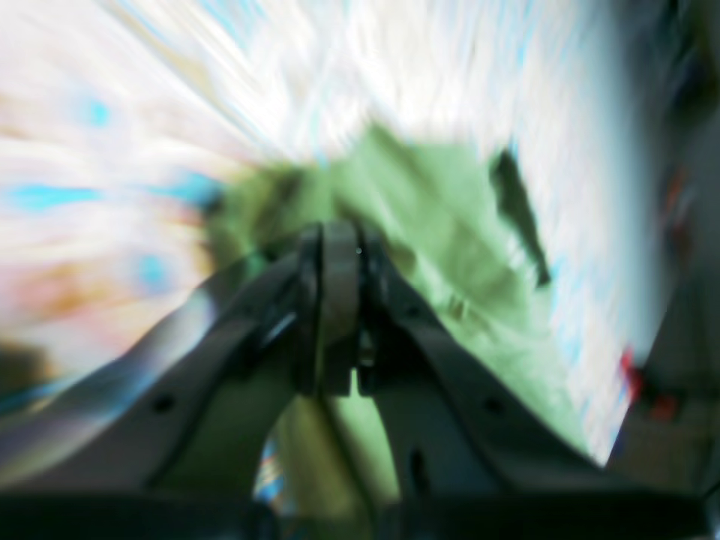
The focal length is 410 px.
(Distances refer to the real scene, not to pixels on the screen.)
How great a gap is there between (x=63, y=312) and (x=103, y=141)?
0.152 ft

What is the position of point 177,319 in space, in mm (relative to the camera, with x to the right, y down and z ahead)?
(-53, 14, 115)

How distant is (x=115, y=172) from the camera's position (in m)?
0.107

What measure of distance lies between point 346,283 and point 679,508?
67 mm

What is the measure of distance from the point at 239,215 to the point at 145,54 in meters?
0.054

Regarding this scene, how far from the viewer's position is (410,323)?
0.082 m

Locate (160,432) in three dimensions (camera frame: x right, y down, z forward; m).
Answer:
(-0.028, 0.023, 0.056)

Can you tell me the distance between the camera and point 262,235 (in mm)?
138

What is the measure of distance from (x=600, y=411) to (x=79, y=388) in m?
0.432

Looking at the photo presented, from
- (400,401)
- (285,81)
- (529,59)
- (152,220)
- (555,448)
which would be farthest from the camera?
(529,59)

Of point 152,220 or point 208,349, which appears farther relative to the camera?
point 152,220

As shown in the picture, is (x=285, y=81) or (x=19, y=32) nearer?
(x=19, y=32)

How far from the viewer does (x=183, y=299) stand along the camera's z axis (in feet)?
0.384

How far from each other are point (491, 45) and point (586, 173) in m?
0.217

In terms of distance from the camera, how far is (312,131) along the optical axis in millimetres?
163

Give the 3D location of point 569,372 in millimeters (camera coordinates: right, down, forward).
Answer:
(173, 85, 346)

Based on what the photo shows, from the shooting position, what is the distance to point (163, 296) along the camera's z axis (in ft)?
0.371

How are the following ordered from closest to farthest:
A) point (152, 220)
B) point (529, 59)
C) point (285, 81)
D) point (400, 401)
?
point (400, 401) < point (152, 220) < point (285, 81) < point (529, 59)

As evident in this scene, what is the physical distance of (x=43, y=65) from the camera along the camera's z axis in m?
0.098

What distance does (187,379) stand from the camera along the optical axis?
0.216 ft

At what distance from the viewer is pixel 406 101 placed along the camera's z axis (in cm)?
21.5

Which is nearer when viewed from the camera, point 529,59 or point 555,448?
point 555,448
